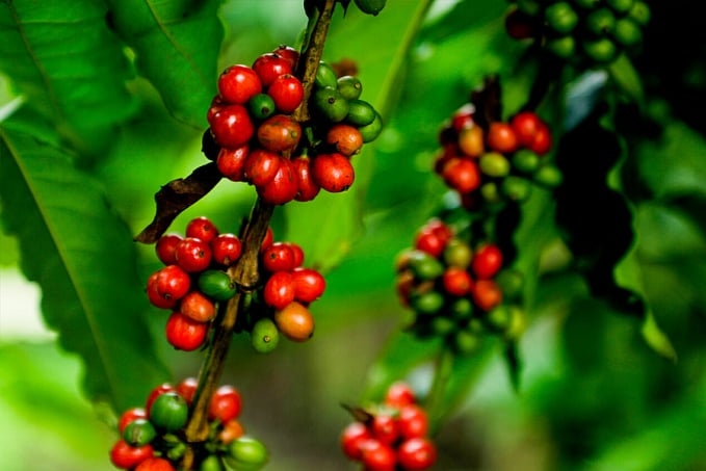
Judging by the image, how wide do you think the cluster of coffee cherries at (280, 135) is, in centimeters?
6 cm
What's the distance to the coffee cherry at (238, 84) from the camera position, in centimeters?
39 cm
